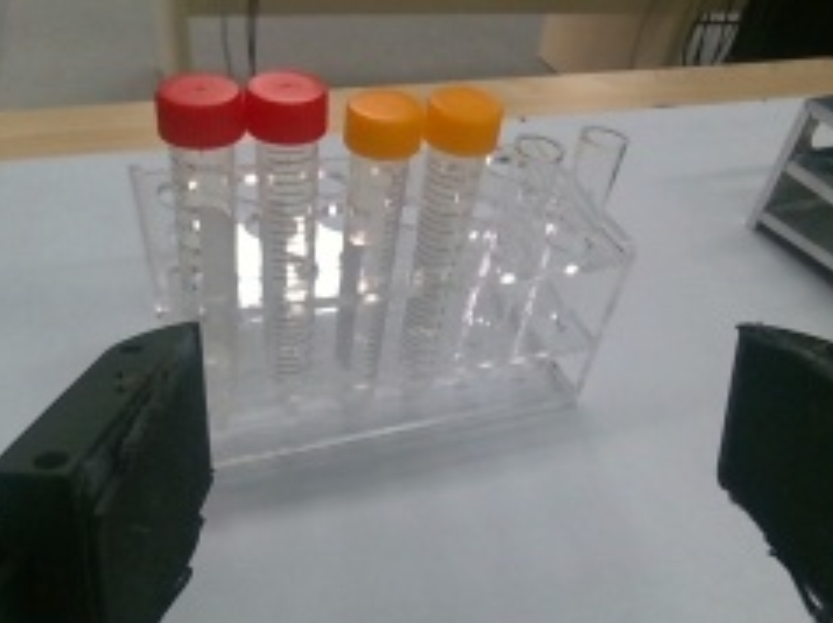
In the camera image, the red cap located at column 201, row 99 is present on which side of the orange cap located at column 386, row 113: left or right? left
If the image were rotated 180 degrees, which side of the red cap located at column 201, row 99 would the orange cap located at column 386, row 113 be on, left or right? left
